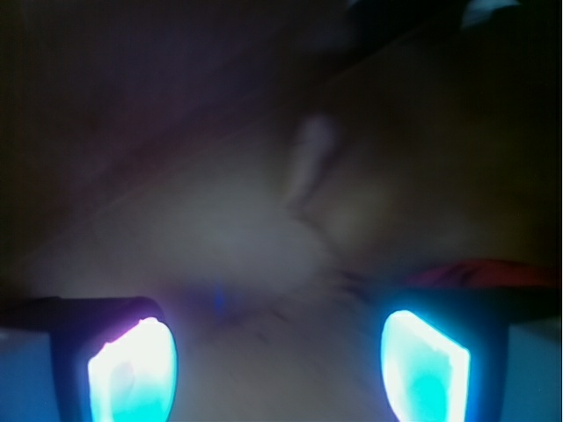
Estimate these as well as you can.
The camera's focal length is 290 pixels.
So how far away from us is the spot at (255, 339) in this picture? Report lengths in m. Maybe 0.11 m.
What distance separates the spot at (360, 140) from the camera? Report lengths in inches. The spot at (360, 140) sits about 4 in away.
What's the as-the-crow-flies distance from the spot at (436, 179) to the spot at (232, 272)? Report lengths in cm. Approximately 8 cm.
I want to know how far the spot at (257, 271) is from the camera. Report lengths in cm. About 11 cm.
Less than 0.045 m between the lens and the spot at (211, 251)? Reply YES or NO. NO.
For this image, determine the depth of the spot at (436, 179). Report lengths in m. 0.10 m from the camera.
